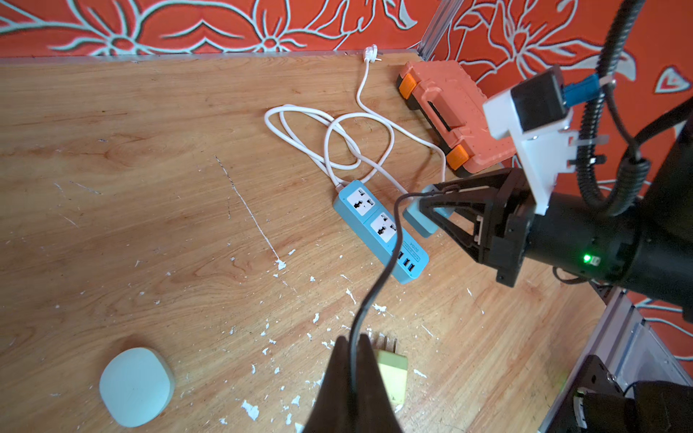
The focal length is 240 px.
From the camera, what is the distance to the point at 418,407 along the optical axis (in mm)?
295

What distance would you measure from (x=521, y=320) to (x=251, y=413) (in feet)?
1.359

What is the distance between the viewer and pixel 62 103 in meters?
0.309

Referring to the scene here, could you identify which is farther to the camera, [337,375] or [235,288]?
[235,288]

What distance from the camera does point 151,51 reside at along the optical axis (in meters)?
0.400

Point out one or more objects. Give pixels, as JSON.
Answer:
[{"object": "thin black cable", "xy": [379, 284]}]

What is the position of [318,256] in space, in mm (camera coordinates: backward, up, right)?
(-334, -60, -44)

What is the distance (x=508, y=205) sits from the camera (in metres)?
0.201

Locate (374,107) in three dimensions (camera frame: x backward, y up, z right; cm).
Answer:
(-51.4, 20.2, 5.1)

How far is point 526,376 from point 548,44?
59.9 centimetres

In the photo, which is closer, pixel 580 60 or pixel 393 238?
pixel 393 238

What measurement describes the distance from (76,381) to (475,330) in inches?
17.95

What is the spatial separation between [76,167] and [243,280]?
22.9 centimetres

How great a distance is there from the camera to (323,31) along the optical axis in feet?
1.745

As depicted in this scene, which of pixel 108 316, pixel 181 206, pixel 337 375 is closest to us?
pixel 337 375

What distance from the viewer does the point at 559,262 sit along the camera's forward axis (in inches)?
7.60

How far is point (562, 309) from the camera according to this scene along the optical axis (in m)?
0.444

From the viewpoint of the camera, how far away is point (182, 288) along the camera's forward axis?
0.267m
